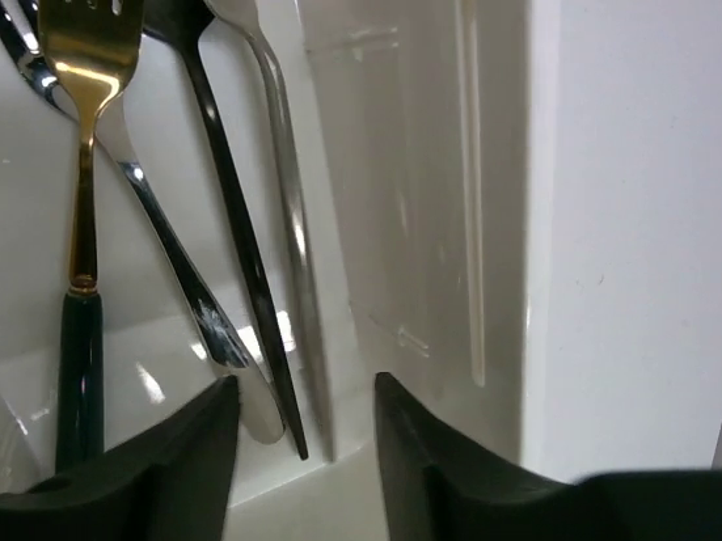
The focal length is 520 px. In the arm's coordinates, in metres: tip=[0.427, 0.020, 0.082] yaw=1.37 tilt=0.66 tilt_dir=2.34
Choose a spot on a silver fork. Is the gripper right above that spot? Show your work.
Silver fork: at (231, 356)
Spot straight below the gripper: (265, 338)
Offset right in the picture ≈ -0.012 m
Offset up in the picture ≈ -0.006 m
Picture right, in the arm's axes = (cos(yaw), sin(yaw)) = (cos(1.37), sin(1.37)) = (0.199, 0.980)
Picture up, in the arm's axes = (-sin(yaw), cos(yaw)) = (-0.980, 0.199)
Move = offset right × picture right + offset up × picture up = -0.012 × (0.199, 0.980) + (-0.006) × (-0.980, 0.199) = (0.003, -0.013) m
New position = tip + move = (0.427, 0.020) + (0.003, -0.013) = (0.430, 0.007) m
Distance to move = √(0.003² + (-0.013)²) = 0.013 m
Lined up (within 0.02 m)? 0.013 < 0.02, so yes
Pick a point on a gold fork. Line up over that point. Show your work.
Gold fork: at (91, 38)
Spot straight below the gripper: (265, 338)
Offset right in the picture ≈ -0.044 m
Offset up in the picture ≈ 0.092 m
Picture right, in the arm's axes = (cos(yaw), sin(yaw)) = (cos(1.37), sin(1.37)) = (0.199, 0.980)
Picture up, in the arm's axes = (-sin(yaw), cos(yaw)) = (-0.980, 0.199)
Move = offset right × picture right + offset up × picture up = -0.044 × (0.199, 0.980) + 0.092 × (-0.980, 0.199) = (-0.099, -0.025) m
New position = tip + move = (0.427, 0.020) + (-0.099, -0.025) = (0.328, -0.005) m
Distance to move = √((-0.099)² + (-0.025)²) = 0.102 m
Already lined up (within 0.02 m)? 0.102 ≥ 0.02, so no
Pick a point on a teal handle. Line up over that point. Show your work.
Teal handle: at (81, 341)
Spot straight below the gripper: (265, 338)
Offset right in the picture ≈ -0.058 m
Offset up in the picture ≈ 0.012 m
Picture right, in the arm's axes = (cos(yaw), sin(yaw)) = (cos(1.37), sin(1.37)) = (0.199, 0.980)
Picture up, in the arm's axes = (-sin(yaw), cos(yaw)) = (-0.980, 0.199)
Move = offset right × picture right + offset up × picture up = -0.058 × (0.199, 0.980) + 0.012 × (-0.980, 0.199) = (-0.023, -0.054) m
New position = tip + move = (0.427, 0.020) + (-0.023, -0.054) = (0.404, -0.034) m
Distance to move = √((-0.023)² + (-0.054)²) = 0.059 m
Already lined up (within 0.02 m)? 0.059 ≥ 0.02, so no
